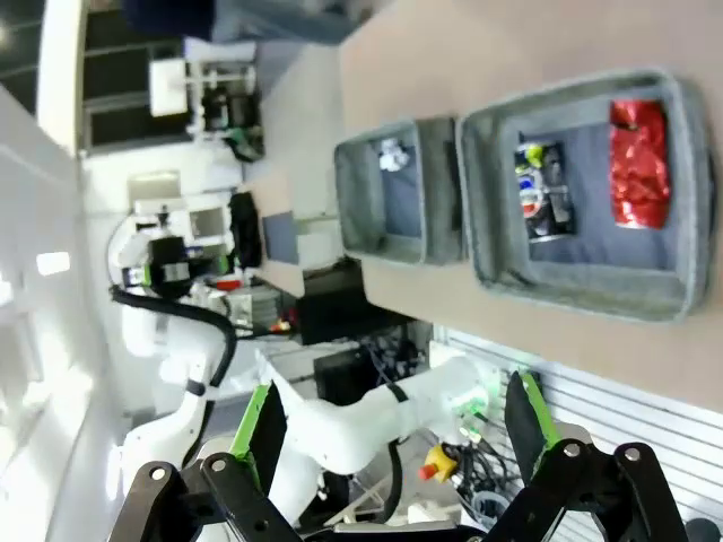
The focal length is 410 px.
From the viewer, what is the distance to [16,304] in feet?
7.410

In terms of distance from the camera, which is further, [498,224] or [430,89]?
[430,89]

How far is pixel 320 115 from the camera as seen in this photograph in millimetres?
3244

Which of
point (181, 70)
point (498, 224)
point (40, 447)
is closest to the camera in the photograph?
point (498, 224)

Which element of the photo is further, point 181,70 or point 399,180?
point 181,70

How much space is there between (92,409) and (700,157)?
4.669 m

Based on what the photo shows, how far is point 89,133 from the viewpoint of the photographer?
4.670m

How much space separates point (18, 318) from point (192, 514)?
3.219 m

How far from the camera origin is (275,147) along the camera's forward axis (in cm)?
450.0

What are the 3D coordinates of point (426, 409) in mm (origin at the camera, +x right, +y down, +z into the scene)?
(136, 256, 794)

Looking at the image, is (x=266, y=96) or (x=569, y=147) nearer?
(x=569, y=147)

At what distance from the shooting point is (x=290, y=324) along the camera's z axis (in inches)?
75.47

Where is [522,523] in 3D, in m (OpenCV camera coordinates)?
(0.035, 0.051, 0.072)

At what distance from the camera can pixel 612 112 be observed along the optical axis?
0.316 meters

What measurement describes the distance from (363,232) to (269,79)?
4302 millimetres

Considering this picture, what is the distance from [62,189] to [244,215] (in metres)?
3.247

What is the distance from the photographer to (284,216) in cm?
188.0

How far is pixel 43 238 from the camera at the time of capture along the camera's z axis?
305.7cm

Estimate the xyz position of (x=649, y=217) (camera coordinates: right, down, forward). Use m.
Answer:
(0.274, -0.059, 0.322)

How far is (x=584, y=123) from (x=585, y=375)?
16.65 inches

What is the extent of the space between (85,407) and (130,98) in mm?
4126

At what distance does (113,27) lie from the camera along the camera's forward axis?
14.563 ft

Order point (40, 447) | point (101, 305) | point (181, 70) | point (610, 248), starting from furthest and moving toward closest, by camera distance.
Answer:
point (101, 305), point (181, 70), point (40, 447), point (610, 248)
